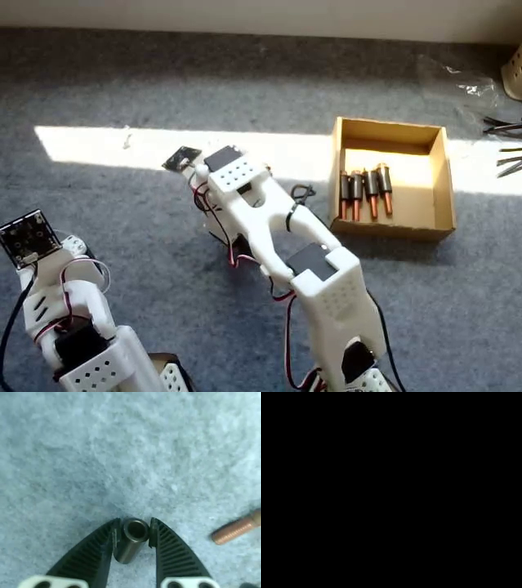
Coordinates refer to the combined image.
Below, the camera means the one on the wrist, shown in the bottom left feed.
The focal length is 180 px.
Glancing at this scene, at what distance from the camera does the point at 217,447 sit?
96 mm

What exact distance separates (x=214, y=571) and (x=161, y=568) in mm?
90

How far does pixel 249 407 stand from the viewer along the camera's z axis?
0.280 ft

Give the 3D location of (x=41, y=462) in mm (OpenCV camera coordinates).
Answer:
(-54, -16, 108)

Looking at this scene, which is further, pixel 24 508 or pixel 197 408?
pixel 24 508

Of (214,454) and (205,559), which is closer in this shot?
(214,454)

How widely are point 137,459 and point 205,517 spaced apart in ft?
0.196

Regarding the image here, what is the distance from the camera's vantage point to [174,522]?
4.95 inches

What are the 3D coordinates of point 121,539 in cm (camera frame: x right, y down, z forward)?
(-0.9, 3.1, 11.8)

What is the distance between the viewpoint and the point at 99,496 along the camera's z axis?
11.8 cm

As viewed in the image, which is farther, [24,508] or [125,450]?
[24,508]

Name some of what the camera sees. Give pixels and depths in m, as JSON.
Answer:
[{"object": "dark hollow sleeve", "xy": [131, 541], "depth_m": 0.112}, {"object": "copper-coloured bolt", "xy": [236, 531], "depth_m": 0.117}]

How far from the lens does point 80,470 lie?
4.30 inches

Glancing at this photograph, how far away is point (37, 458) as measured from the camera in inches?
4.19

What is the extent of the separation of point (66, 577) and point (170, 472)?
0.073 meters

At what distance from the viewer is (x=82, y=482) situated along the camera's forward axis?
0.114 meters

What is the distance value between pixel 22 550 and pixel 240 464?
0.567 feet

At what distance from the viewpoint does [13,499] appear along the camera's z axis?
0.125m
